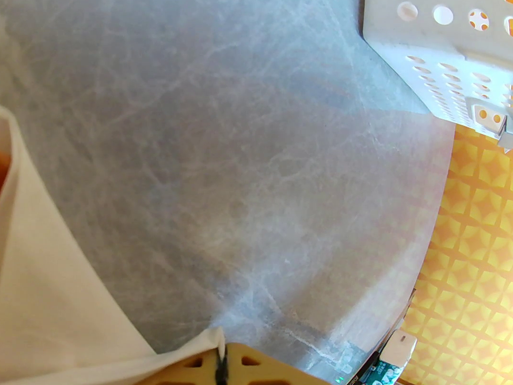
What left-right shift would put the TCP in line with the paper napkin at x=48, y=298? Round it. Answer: For the paper napkin at x=48, y=298: 3 cm left.
